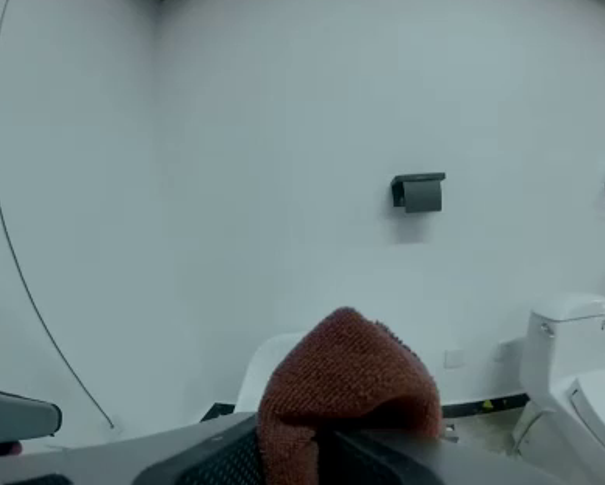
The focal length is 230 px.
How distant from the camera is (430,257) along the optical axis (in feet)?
2.789

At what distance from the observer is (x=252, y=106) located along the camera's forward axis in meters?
0.974

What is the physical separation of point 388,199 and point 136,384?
1.223 m

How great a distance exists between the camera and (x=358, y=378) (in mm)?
64

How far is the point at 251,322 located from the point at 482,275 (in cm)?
101.8

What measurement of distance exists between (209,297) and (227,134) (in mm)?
751

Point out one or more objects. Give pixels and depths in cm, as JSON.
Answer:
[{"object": "cloth", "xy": [333, 408], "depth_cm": 6.4}, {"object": "toilet", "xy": [263, 362], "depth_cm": 67.4}]

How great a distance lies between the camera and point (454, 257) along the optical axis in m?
0.828

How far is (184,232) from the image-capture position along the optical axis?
3.496 feet

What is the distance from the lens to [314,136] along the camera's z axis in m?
0.928

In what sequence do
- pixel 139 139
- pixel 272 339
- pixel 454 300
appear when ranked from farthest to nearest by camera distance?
pixel 139 139 → pixel 454 300 → pixel 272 339

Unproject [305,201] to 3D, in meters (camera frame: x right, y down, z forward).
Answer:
(0.012, -0.164, 0.945)

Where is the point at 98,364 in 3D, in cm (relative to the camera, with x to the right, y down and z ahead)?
(-71.1, 38.2, 57.4)

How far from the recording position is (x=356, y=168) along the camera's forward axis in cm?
90.0

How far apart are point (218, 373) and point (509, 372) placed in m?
1.461

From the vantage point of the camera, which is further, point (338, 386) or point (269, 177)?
point (269, 177)

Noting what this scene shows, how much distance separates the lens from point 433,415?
0.063 metres

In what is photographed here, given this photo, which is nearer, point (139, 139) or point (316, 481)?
point (316, 481)
